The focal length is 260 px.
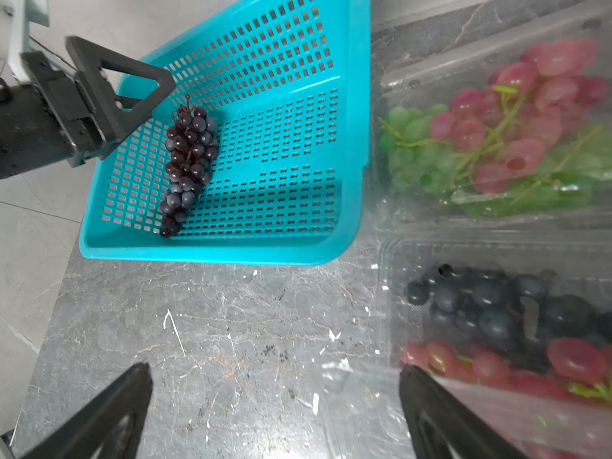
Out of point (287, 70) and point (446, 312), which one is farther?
point (287, 70)

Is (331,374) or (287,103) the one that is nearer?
(331,374)

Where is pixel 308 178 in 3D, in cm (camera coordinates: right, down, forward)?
(0.0, -5.7, 30.5)

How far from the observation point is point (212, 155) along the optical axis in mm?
359

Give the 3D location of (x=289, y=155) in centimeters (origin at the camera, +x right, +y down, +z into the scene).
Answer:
(-2.3, -8.7, 32.2)

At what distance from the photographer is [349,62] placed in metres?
0.197

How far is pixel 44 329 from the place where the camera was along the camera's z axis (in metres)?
0.506

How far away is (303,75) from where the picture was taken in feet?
1.047

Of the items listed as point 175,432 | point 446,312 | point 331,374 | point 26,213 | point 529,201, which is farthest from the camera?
point 26,213

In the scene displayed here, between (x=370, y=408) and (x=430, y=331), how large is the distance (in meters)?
0.082

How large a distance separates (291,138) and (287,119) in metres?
0.030

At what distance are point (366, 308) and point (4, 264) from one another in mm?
682

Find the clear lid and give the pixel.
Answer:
[363,401]

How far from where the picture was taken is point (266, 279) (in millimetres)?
300

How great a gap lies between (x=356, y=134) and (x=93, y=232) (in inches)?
13.19

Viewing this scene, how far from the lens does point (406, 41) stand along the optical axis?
30.3 centimetres

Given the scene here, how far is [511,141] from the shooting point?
176mm

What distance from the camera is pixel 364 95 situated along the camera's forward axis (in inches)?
7.30
